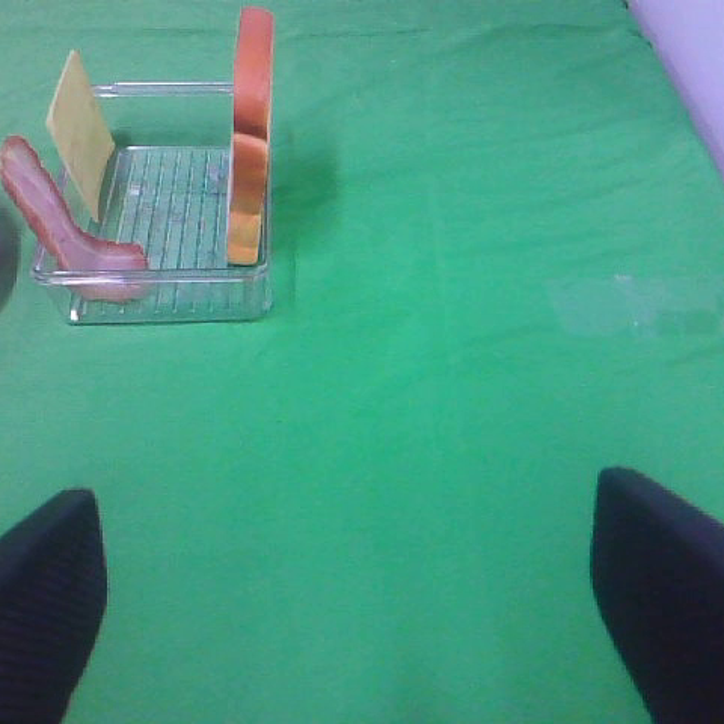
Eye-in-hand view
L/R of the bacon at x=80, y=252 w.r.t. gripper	Left.
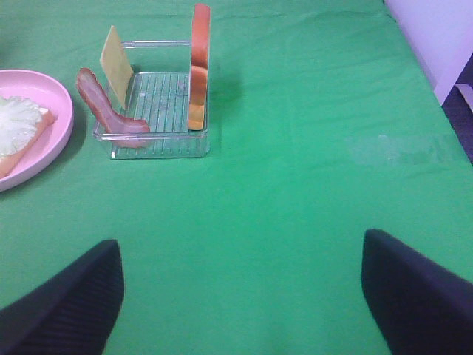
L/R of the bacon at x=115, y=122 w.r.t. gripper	Left.
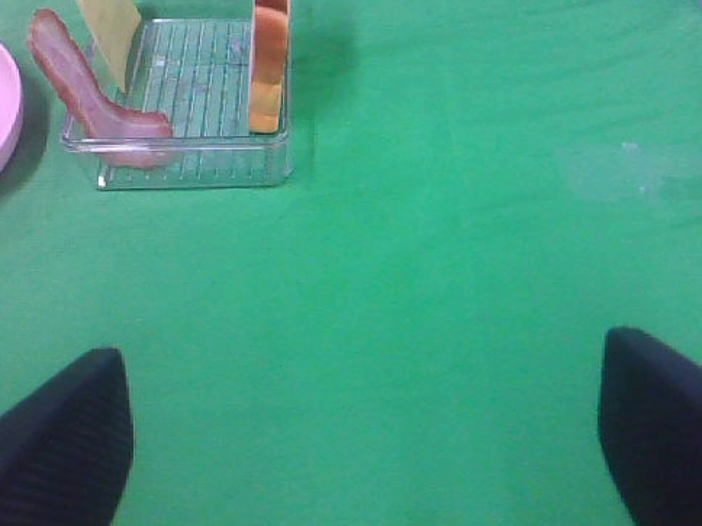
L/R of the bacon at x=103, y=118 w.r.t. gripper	Left.
